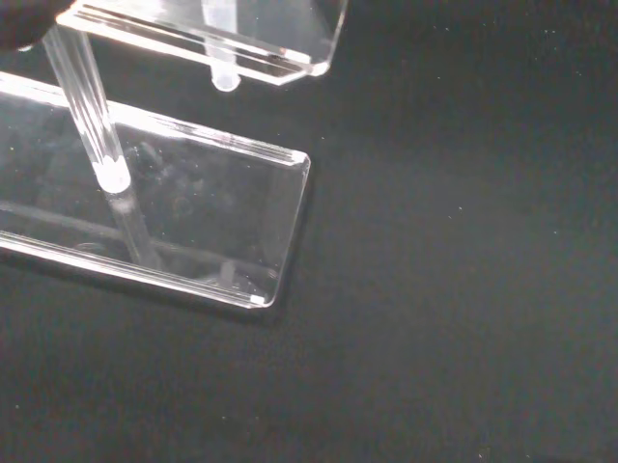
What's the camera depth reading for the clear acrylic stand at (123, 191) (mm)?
The clear acrylic stand at (123, 191) sits about 330mm away.
